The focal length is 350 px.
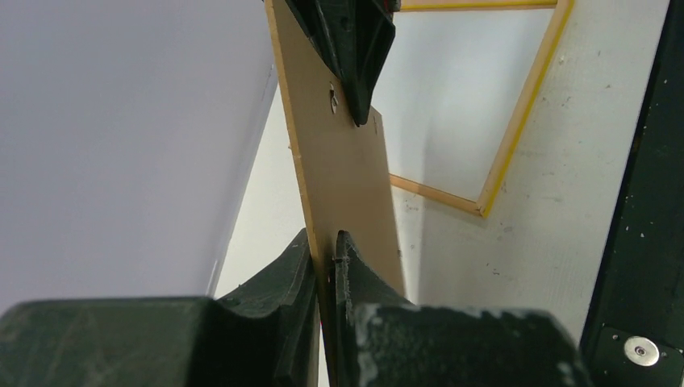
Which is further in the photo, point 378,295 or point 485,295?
point 485,295

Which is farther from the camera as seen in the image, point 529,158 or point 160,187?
point 160,187

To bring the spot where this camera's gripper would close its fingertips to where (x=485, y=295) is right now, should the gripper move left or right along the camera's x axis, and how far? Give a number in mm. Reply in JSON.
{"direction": "right", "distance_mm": 207}

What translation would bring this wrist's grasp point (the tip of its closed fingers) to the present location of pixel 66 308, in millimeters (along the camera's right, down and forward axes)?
(-21, -6, -116)

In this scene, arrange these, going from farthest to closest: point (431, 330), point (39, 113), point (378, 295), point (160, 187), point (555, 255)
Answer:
point (160, 187) > point (39, 113) > point (555, 255) > point (378, 295) > point (431, 330)

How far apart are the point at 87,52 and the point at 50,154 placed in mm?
181

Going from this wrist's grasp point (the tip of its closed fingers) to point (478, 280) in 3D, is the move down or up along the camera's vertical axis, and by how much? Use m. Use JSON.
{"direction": "down", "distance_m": 0.099}

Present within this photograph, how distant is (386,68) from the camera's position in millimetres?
656

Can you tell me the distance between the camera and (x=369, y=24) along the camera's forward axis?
25.1 centimetres

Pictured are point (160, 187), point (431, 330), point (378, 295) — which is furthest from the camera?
point (160, 187)

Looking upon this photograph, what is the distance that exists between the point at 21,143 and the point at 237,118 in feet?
1.318

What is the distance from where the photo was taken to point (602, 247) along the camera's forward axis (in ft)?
1.355

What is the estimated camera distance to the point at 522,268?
0.460 meters

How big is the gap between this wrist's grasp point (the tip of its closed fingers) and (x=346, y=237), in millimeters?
21

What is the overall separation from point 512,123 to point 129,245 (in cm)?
73.2

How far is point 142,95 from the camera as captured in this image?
65.7cm

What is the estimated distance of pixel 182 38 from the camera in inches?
27.22

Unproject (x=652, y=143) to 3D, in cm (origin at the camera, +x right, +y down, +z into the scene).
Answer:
(36.4, -6.4, 40.1)

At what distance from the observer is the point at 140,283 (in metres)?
0.738

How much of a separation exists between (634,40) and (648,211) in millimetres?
217

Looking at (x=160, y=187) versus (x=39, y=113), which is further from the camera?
(x=160, y=187)

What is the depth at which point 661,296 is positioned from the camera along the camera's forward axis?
374mm

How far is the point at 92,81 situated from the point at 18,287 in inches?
14.37

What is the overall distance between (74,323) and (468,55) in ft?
2.061

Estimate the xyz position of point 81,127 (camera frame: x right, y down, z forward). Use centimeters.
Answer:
(-44.4, -12.1, 59.3)

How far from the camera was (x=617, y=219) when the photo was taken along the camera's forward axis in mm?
410

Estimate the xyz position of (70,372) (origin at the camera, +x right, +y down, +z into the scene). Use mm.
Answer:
(-23, 15, 30)
